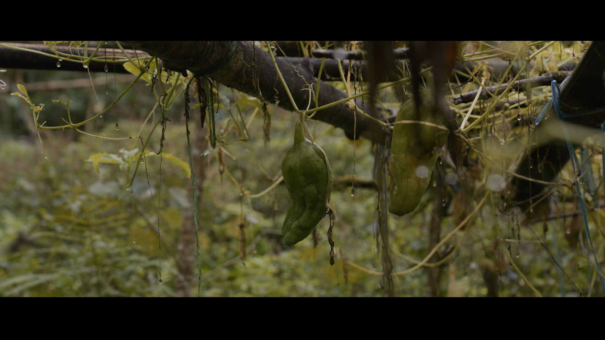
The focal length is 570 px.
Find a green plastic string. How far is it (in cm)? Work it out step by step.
Location: (195, 195)
Edges: (190, 79), (199, 295)
Span in pixels = √((199 - 190)² + (295 - 79)²) = 216 px
Actual span ≈ 23.9 cm
Distance = focal length × actual span / span in pixels = 570 × 23.9 / 216 = 63.1 cm
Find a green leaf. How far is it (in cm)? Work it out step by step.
Location: (104, 160)
Edges: (86, 161), (121, 158)
Span in pixels = √((121 - 86)² + (161 - 158)²) = 35 px
Actual span ≈ 5.4 cm
Distance = focal length × actual span / span in pixels = 570 × 5.4 / 35 = 87.9 cm
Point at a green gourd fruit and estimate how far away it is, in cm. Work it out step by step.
Location: (414, 153)
Edges: (401, 215), (428, 85)
Span in pixels = √((428 - 401)² + (215 - 85)²) = 133 px
Actual span ≈ 13.8 cm
Distance = focal length × actual span / span in pixels = 570 × 13.8 / 133 = 59.1 cm
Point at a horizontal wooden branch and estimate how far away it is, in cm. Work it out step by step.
Location: (261, 79)
Edges: (130, 41), (388, 130)
Span in pixels = √((388 - 130)² + (130 - 41)²) = 273 px
Actual span ≈ 32.1 cm
Distance = focal length × actual span / span in pixels = 570 × 32.1 / 273 = 67.0 cm
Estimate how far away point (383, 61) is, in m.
0.308
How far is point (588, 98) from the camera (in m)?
0.692
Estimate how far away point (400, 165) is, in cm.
59.0
